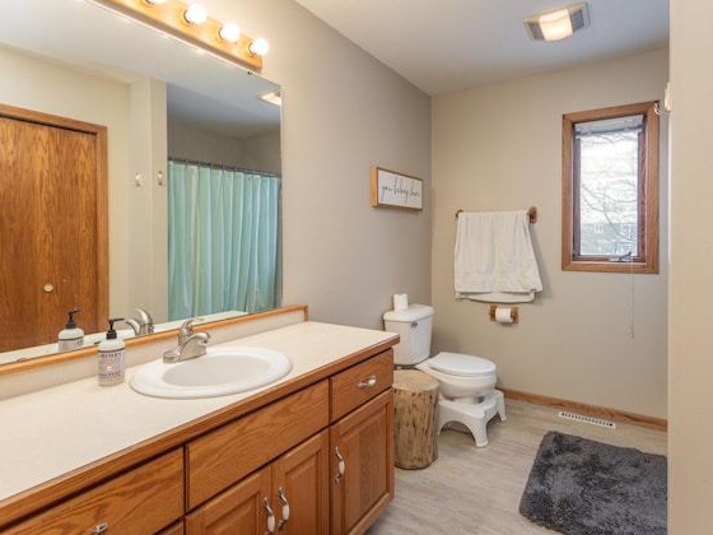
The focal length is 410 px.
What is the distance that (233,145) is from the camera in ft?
5.86

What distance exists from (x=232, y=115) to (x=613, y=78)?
2435mm

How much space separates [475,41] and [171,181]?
6.31 ft

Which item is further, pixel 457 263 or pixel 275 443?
pixel 457 263

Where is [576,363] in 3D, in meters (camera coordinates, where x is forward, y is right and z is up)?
(2.85, 1.53, -0.67)

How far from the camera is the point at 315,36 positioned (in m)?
2.14

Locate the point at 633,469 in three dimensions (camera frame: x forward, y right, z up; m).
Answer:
(2.10, 1.42, -1.04)

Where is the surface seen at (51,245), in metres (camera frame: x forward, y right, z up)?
(1.21, -0.89, 0.06)

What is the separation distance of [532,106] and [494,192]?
0.64 m

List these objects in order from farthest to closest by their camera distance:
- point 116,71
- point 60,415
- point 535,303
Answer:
point 535,303 > point 116,71 > point 60,415

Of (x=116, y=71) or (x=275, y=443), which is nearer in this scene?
(x=275, y=443)

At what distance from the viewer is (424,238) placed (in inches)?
128

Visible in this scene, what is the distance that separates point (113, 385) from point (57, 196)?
578 mm

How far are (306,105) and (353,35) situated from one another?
0.60 metres

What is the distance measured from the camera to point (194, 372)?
4.41ft

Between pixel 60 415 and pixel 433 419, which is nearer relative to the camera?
pixel 60 415

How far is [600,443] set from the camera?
7.83ft

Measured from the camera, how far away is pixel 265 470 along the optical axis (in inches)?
43.5

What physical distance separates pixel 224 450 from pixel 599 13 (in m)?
2.60

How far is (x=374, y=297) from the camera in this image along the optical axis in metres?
2.66

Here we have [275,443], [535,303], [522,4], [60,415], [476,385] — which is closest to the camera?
[60,415]

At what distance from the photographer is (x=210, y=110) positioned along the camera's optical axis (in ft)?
5.54

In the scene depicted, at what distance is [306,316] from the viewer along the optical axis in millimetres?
2040
